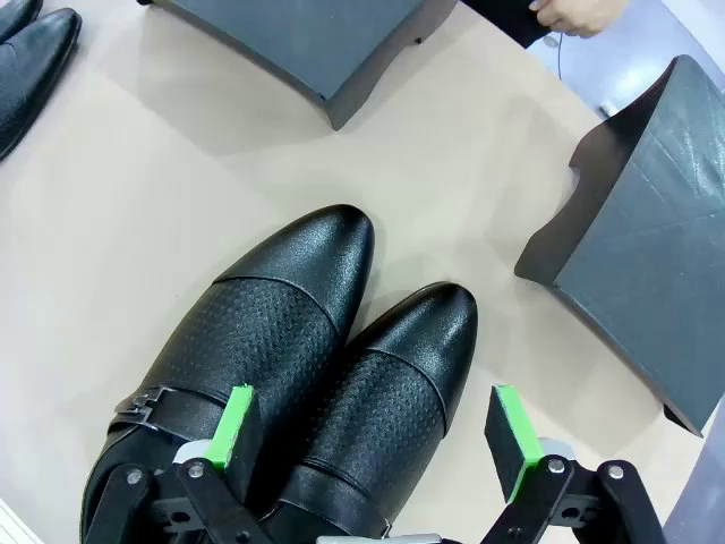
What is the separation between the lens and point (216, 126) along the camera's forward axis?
10.35 inches

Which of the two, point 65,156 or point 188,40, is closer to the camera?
point 65,156

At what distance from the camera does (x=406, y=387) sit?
20.6cm

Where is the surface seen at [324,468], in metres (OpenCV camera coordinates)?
(-0.017, 0.083, 0.168)

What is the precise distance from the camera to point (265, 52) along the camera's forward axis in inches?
8.32

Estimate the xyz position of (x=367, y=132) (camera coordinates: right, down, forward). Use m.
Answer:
(0.003, -0.105, 0.279)

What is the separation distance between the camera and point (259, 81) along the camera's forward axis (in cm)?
27.3

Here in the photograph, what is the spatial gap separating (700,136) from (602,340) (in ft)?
0.581

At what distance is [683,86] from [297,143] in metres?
0.294

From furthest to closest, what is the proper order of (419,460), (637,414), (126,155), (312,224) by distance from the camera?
(637,414) → (126,155) → (312,224) → (419,460)

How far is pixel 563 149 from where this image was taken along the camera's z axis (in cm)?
30.7

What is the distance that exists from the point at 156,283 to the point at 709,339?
15.70 inches

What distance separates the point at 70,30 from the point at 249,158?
0.207 metres

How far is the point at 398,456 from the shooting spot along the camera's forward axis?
7.50 inches

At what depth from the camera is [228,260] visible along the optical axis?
0.252 m

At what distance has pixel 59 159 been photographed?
0.240 m

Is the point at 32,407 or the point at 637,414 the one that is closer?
the point at 32,407

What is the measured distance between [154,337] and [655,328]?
0.331 m

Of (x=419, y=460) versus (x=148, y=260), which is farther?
(x=148, y=260)

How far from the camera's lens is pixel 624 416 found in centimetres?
28.4

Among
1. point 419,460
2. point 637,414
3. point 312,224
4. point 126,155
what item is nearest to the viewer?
point 419,460

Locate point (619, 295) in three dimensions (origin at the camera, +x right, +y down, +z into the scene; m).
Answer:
(0.162, 0.010, 0.225)
